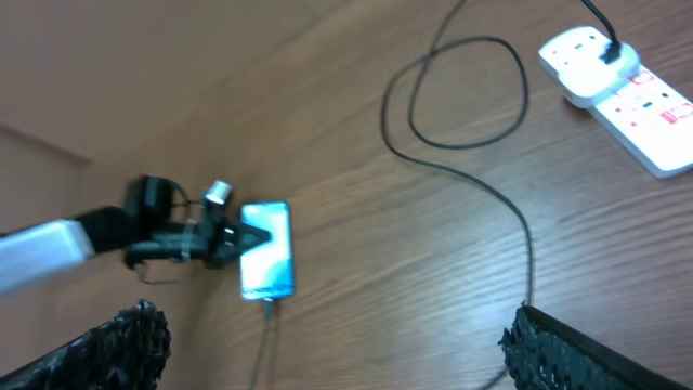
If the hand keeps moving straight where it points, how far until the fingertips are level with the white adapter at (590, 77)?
Approx. 32.5 cm.
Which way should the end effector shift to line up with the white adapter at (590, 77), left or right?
Should be right.
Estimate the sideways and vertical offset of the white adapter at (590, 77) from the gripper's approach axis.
Go 26.5 cm right and 3.0 cm up.
